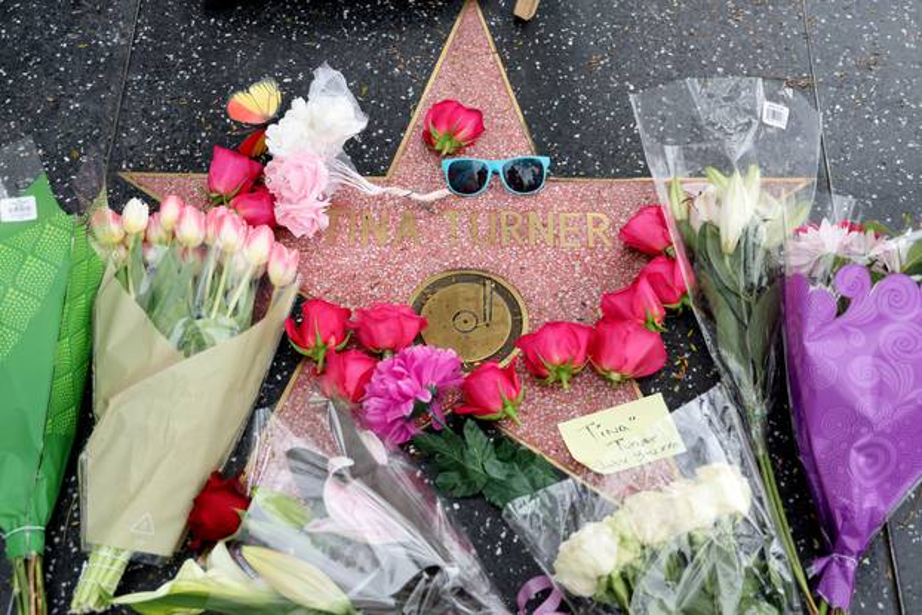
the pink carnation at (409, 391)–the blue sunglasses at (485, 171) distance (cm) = 40
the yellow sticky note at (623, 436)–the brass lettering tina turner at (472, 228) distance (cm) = 37
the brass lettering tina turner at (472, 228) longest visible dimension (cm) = 38
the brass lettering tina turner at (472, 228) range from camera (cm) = 202
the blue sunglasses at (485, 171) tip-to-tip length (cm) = 14
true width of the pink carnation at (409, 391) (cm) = 13
